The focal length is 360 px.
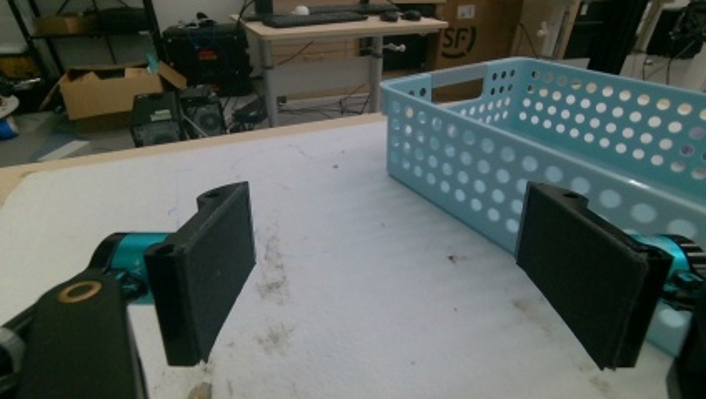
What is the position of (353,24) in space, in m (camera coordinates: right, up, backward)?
(0.002, 0.709, -1.453)

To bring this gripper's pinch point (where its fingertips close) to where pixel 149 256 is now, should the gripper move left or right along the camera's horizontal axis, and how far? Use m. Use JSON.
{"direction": "left", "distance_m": 0.048}

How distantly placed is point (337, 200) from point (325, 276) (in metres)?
0.089

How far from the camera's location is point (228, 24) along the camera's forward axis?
2.467 metres

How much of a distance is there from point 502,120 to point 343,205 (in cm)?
23.7

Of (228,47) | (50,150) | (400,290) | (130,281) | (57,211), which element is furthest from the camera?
(228,47)

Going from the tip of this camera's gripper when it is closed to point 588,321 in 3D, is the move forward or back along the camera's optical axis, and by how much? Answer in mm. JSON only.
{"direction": "back", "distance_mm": 37}

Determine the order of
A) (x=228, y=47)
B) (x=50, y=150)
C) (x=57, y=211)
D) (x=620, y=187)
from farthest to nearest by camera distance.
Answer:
(x=228, y=47) > (x=50, y=150) > (x=57, y=211) > (x=620, y=187)

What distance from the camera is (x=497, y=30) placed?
2.364 metres

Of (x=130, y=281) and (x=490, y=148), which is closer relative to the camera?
(x=130, y=281)

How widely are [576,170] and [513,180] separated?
1.57 inches

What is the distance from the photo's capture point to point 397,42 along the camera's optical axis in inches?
82.27

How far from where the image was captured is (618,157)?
34.1 cm

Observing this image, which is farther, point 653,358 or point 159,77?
point 159,77

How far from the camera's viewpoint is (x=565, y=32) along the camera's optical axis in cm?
216.1

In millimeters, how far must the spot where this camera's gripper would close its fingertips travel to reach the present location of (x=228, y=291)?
50

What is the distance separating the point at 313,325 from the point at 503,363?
0.330 feet

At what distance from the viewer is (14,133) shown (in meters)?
1.974

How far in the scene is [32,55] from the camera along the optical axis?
2206mm

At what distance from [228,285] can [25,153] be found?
234.8 cm

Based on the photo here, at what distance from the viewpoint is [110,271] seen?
2.92 inches

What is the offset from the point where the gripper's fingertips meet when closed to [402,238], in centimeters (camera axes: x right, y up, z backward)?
(2.6, -2.1, -15.0)

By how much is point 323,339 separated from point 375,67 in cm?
186.1

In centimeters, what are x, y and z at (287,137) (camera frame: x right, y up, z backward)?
(-7.5, 7.1, -41.3)

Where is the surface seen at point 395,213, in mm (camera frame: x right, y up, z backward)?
(34, -11, -289)

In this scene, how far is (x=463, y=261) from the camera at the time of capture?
0.243 metres

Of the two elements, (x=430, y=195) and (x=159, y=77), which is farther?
(x=159, y=77)
